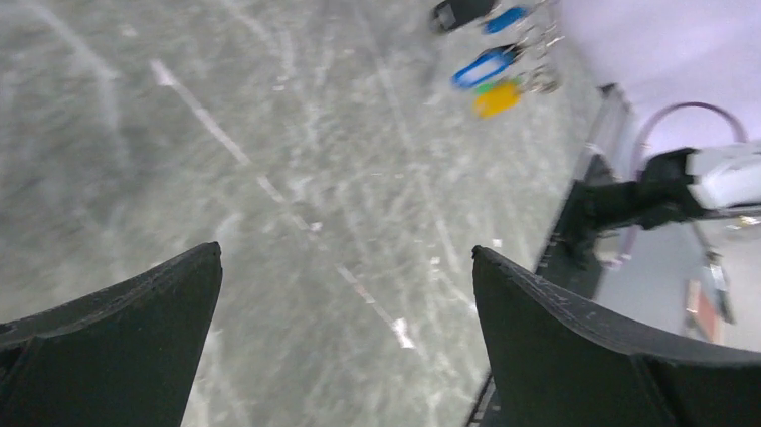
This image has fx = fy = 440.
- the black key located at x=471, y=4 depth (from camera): 30.8 cm
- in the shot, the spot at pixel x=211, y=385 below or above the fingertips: below
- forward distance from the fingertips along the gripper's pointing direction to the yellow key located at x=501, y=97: 25.4 cm
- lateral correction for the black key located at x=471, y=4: right
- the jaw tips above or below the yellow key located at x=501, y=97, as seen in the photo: below
